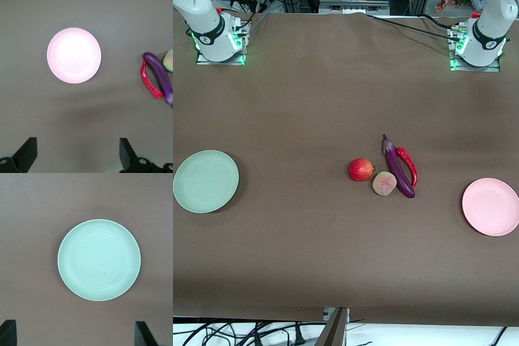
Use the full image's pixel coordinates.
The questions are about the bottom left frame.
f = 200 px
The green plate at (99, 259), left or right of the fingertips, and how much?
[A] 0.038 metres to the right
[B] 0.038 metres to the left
[A] 0.038 metres to the right
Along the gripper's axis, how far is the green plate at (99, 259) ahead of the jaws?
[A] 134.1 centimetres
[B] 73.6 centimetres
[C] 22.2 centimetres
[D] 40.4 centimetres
[D] 40.4 centimetres
